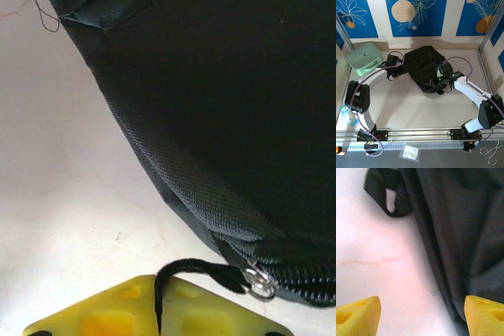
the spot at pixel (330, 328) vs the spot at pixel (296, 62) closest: The spot at pixel (296, 62).
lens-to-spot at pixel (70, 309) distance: 71 millimeters.
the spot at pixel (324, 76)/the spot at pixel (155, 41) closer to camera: The spot at pixel (324, 76).
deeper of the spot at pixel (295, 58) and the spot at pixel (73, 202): The spot at pixel (73, 202).
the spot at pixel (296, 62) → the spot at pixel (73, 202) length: 197 millimeters.
